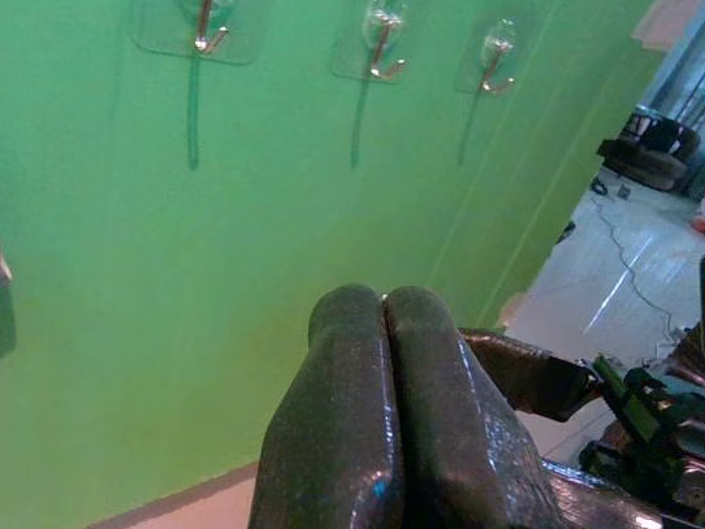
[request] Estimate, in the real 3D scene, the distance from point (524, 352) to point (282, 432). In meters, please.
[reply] approx. 0.140 meters
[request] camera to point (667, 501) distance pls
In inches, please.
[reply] approx. 5.9 inches
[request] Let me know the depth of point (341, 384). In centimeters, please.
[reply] approx. 6.6 centimeters
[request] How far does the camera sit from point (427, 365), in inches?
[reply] approx. 2.7 inches
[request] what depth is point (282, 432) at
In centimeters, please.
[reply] approx. 6.4 centimeters
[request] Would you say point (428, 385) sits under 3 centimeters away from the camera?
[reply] no
